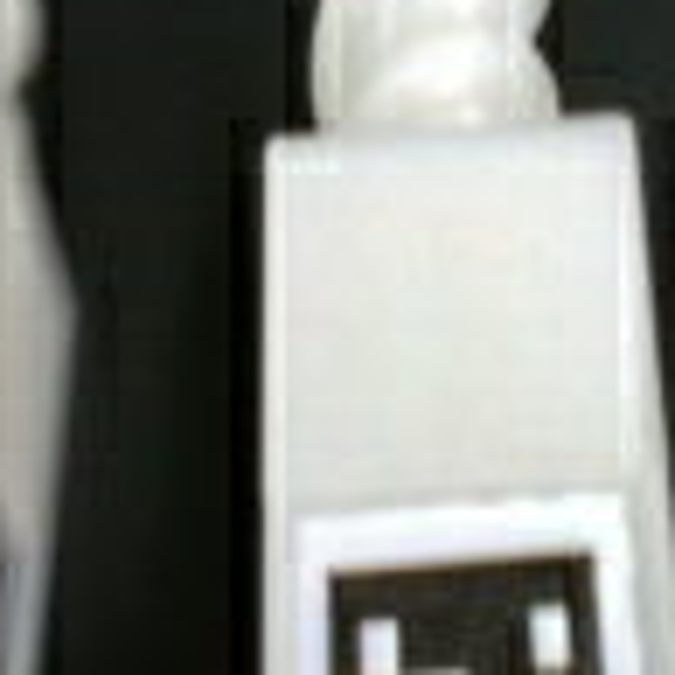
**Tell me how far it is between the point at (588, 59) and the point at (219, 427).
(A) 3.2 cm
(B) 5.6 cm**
(B)

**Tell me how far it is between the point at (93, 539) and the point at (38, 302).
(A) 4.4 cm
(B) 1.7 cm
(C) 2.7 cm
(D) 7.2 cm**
(B)

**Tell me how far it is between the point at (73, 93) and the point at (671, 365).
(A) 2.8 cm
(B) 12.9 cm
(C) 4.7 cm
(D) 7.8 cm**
(D)

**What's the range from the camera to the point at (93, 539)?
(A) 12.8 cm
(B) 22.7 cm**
(A)

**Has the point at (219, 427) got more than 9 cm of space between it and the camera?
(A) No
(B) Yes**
(B)

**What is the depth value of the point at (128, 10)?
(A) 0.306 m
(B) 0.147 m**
(B)

